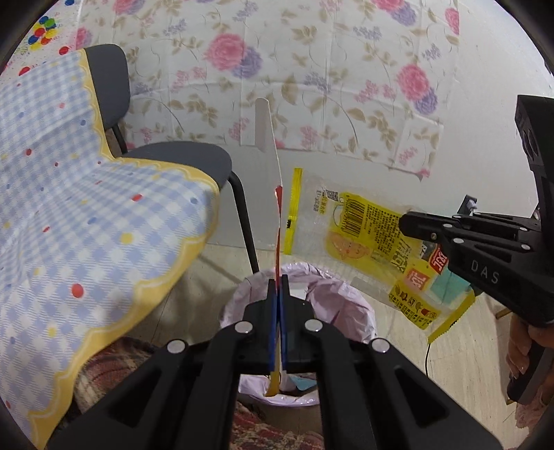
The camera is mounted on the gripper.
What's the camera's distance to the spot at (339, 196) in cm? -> 20.2 cm
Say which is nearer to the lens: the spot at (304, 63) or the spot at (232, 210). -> the spot at (304, 63)
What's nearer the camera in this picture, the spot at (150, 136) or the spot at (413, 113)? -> the spot at (413, 113)
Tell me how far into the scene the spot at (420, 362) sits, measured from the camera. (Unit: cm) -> 49.8 cm
